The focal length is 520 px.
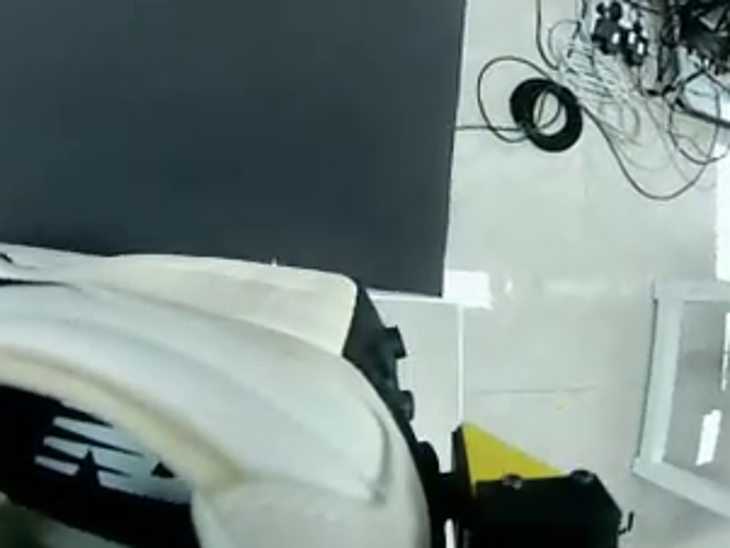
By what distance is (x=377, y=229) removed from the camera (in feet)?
1.182

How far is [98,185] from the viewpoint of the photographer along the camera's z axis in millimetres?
330

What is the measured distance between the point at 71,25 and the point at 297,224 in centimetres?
25.2

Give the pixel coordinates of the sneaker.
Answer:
[103, 427]

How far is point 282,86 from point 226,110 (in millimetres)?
44

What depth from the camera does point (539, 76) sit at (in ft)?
3.964

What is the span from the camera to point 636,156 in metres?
1.250

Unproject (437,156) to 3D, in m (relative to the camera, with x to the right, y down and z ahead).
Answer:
(0.053, -0.087, 0.368)

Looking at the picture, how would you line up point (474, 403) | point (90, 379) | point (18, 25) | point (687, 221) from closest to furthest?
point (90, 379)
point (18, 25)
point (474, 403)
point (687, 221)

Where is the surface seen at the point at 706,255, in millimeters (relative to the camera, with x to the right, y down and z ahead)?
(1029, -43, 1297)

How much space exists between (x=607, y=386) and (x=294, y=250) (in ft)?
3.817

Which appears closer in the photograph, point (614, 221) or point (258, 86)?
point (258, 86)

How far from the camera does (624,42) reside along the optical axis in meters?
1.194

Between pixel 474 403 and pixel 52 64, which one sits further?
pixel 474 403

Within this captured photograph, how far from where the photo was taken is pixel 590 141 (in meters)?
1.227

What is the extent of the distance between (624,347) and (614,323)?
0.078 meters

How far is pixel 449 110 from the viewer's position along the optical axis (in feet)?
1.218

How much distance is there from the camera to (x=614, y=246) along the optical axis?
1.237 meters
